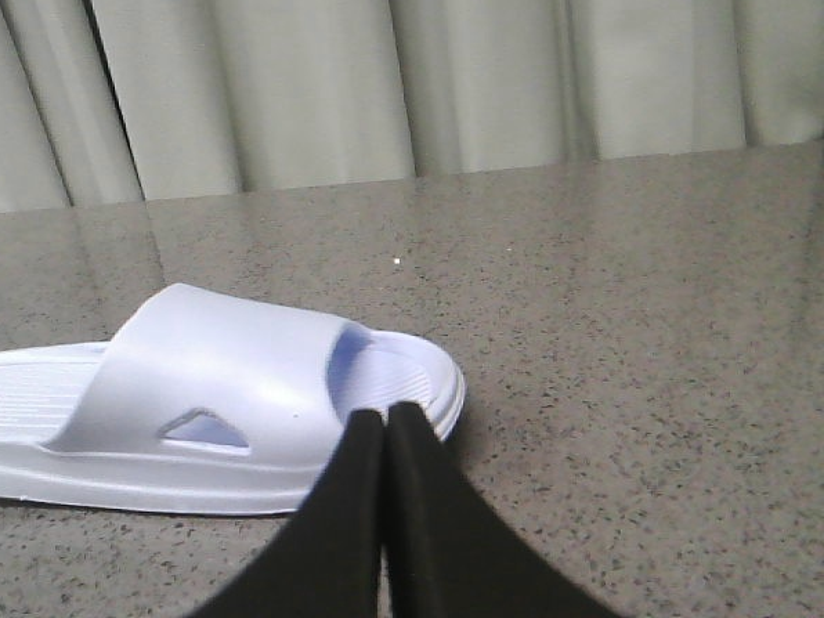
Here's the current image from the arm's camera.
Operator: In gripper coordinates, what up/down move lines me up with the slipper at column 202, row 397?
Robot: 5.1 cm down
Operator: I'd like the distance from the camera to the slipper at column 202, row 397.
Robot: approx. 23.2 cm
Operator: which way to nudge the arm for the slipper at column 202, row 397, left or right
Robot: left
